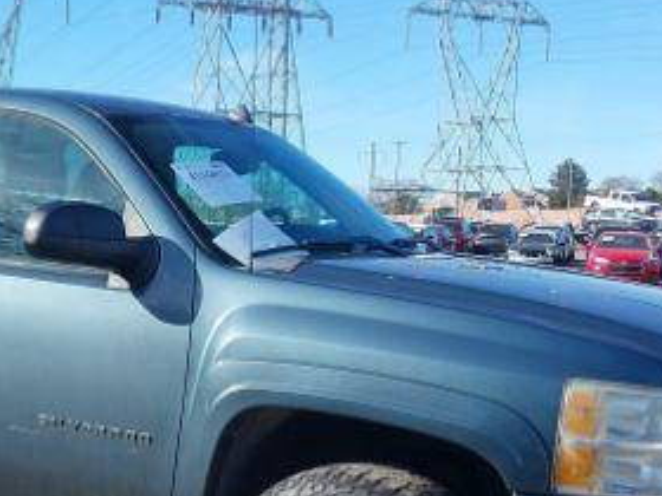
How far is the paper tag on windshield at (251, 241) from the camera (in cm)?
427.3
